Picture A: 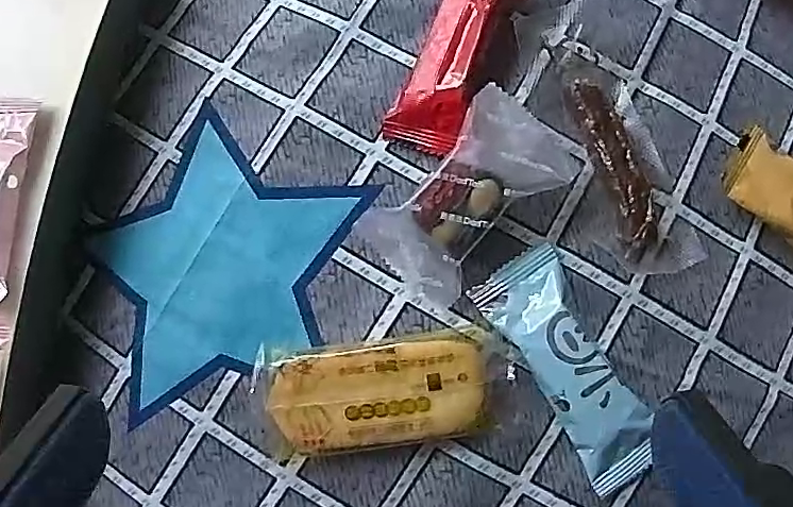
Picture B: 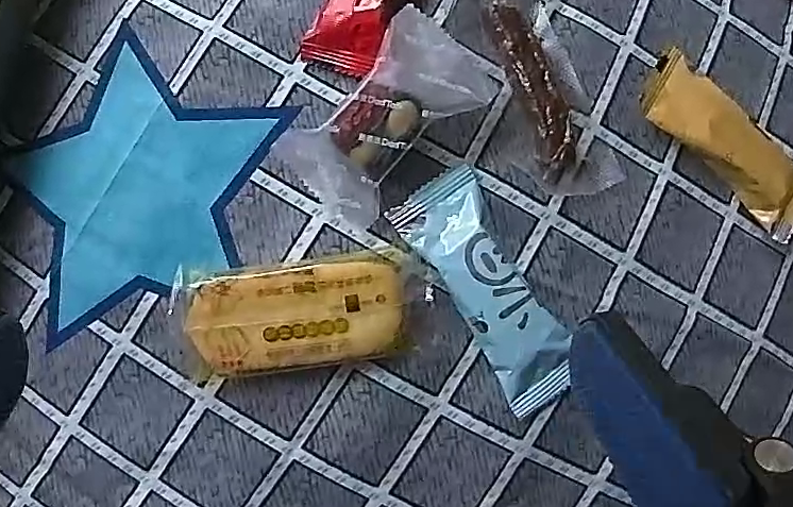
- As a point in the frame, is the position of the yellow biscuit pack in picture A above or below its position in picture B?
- Below
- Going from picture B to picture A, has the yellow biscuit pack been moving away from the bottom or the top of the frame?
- The top
